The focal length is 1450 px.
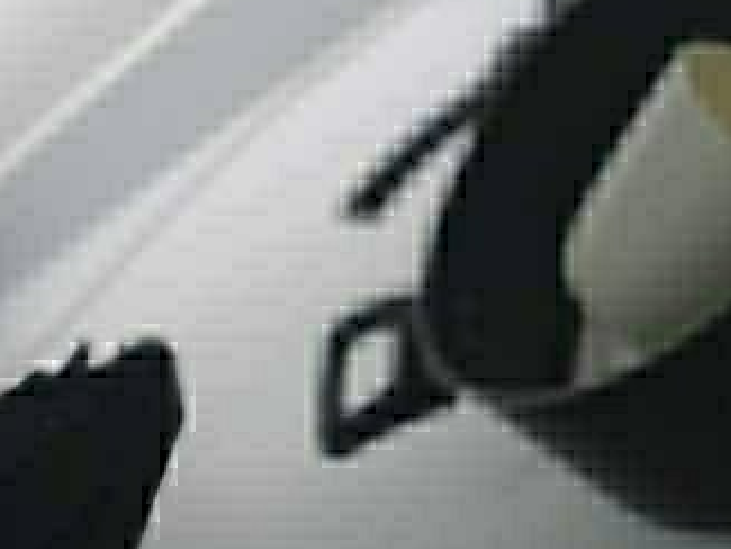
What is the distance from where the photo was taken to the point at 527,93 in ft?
1.877

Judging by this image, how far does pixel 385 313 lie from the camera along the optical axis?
1.884ft

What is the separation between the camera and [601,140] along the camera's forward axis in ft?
1.921

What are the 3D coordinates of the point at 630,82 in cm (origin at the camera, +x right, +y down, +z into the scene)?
(10.7, -7.8, 58.0)

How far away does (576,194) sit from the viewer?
1.917 feet

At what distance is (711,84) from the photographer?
1.438 ft

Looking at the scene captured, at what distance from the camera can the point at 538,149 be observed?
1.886 ft

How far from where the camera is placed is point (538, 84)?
57.2cm

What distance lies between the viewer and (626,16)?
0.569 meters

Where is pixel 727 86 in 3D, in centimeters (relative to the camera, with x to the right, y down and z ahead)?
(11.2, -5.9, 44.4)

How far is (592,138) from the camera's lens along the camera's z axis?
0.583 meters
